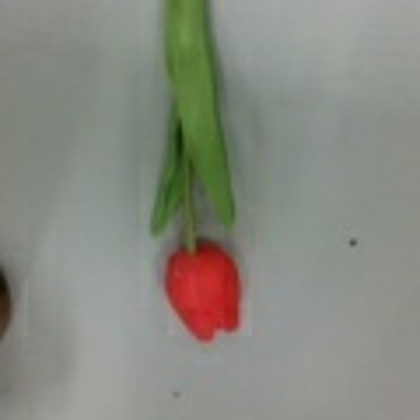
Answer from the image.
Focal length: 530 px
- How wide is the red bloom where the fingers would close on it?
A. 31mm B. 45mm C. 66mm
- A
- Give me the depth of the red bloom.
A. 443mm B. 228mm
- B
